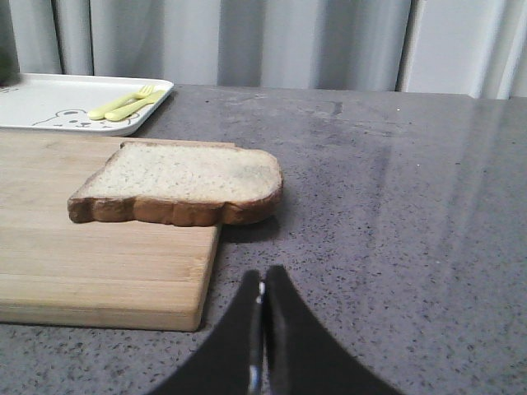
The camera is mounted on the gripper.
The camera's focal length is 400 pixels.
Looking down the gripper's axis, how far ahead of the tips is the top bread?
The top bread lies ahead of the gripper tips, along the gripper axis, by 17.2 cm.

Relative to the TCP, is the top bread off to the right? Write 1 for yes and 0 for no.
0

